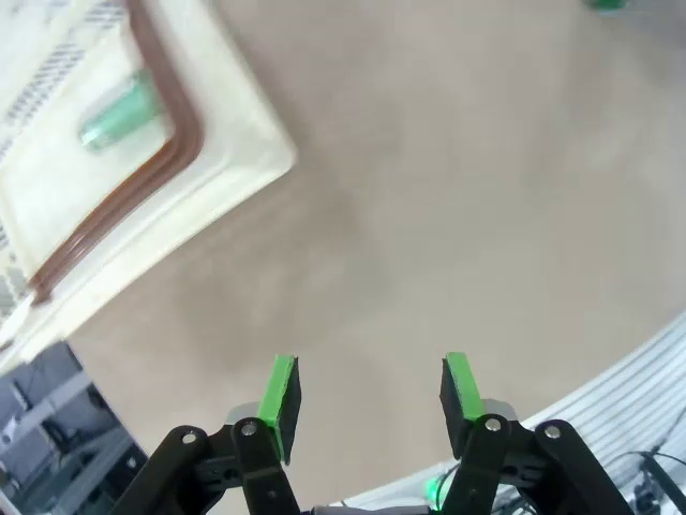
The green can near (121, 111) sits 29.9 cm from the camera.
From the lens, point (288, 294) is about 37.5 cm away.
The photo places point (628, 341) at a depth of 35.2 cm.
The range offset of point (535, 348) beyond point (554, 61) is 6.4 cm.
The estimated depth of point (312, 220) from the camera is 35.7 cm.
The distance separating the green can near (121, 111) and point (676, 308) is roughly 63.5 cm.
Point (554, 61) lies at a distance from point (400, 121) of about 17.1 cm.
